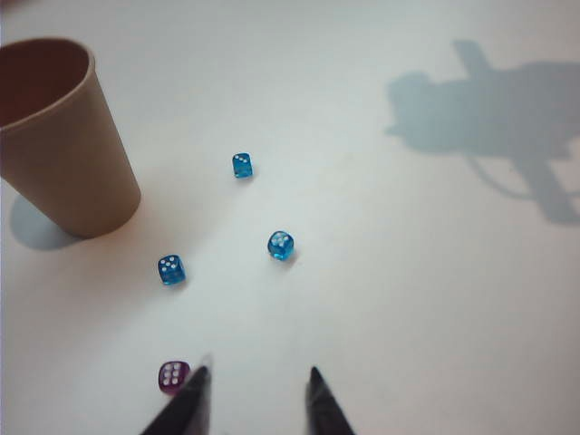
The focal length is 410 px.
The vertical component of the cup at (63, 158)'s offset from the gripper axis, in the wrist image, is 8 millimetres up.
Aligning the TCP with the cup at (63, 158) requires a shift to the left.
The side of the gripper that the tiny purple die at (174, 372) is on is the left.
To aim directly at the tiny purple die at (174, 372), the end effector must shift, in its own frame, down.
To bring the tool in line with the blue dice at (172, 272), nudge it left.
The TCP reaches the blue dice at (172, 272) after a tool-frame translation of 60 millimetres left, 54 millimetres down and 116 millimetres forward.
